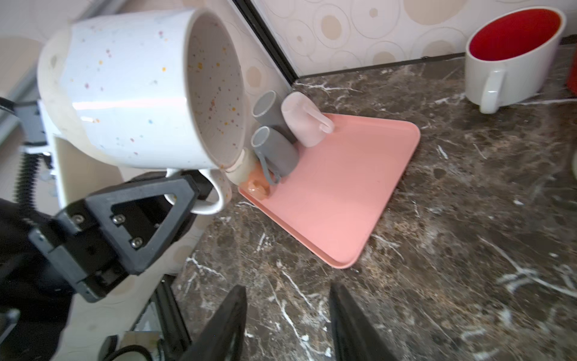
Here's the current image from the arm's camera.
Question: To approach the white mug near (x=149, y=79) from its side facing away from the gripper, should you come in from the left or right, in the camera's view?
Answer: left

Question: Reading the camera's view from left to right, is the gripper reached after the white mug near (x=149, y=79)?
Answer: yes

